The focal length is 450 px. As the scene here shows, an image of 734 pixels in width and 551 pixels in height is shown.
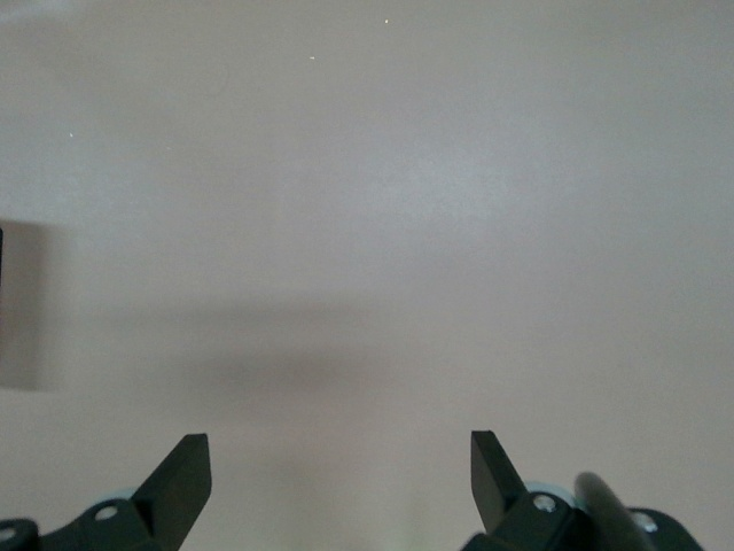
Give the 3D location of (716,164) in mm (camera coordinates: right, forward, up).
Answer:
(493, 625, 160)

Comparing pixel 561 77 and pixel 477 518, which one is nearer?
pixel 561 77

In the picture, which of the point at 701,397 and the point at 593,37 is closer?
the point at 593,37

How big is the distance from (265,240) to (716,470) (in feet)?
2.50

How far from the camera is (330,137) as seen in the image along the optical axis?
631 millimetres

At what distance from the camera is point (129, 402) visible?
674 millimetres

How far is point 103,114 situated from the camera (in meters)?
0.63

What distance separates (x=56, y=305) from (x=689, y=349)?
0.95 meters

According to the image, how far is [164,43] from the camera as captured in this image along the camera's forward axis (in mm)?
623

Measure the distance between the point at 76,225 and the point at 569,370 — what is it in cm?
76.1

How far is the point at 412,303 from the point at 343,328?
0.354 feet

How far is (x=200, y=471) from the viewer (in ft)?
0.47

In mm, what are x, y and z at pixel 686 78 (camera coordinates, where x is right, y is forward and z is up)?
(443, 615, 278)

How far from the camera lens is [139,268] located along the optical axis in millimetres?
654

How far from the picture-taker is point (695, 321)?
64.7cm

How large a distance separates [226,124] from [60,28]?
0.27 m

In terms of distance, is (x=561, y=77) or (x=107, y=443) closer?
(x=561, y=77)

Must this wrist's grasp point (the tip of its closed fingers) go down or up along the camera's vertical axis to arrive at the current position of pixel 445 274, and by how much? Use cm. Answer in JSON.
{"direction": "up", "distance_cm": 6.3}

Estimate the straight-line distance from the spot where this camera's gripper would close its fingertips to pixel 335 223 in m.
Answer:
0.50

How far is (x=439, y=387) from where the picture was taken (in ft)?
2.18

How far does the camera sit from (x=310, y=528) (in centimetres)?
68.9

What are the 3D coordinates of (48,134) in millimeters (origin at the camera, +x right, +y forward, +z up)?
(-466, 638, 207)

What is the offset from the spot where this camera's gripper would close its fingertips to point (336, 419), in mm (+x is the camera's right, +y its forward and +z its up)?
(-40, 508, -156)

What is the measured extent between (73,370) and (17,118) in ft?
1.24

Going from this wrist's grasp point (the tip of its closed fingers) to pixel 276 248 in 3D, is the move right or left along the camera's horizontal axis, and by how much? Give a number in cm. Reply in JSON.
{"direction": "left", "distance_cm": 12.5}
